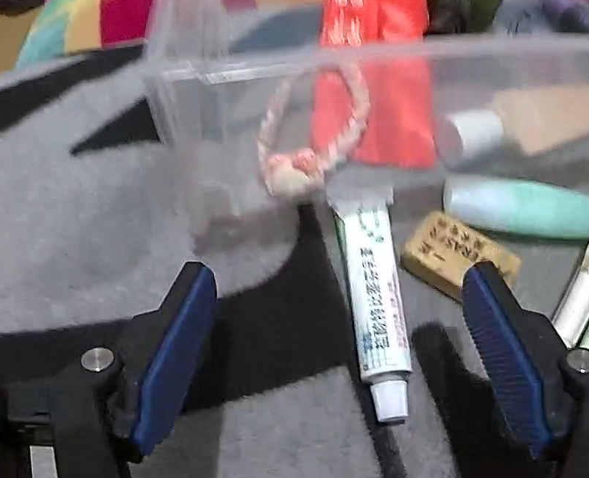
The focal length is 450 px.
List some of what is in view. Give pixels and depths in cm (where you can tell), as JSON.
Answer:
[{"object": "white tube", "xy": [375, 305], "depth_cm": 14.2}, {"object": "clear bin", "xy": [434, 46]}]

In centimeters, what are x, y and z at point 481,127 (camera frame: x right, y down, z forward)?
(6.8, -3.9, 15.0)

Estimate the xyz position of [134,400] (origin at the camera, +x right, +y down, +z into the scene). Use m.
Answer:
(-0.029, 0.030, 0.075)

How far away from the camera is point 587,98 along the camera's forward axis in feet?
0.470

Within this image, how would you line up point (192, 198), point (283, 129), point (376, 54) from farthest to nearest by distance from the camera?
point (192, 198) → point (283, 129) → point (376, 54)

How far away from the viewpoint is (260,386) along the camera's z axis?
14.0 cm

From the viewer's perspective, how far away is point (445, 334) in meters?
0.147

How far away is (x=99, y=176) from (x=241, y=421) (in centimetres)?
10.9

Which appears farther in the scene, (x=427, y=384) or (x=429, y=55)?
(x=427, y=384)

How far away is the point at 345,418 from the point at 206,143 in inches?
3.72

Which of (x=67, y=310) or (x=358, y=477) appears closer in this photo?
(x=358, y=477)

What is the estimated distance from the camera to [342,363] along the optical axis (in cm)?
14.4

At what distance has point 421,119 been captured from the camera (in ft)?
0.459

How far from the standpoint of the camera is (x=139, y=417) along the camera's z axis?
0.240 feet

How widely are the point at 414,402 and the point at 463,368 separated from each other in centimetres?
2.1

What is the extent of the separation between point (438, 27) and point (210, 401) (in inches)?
7.45

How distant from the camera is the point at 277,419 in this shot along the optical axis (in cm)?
13.4

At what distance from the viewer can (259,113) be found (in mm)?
125
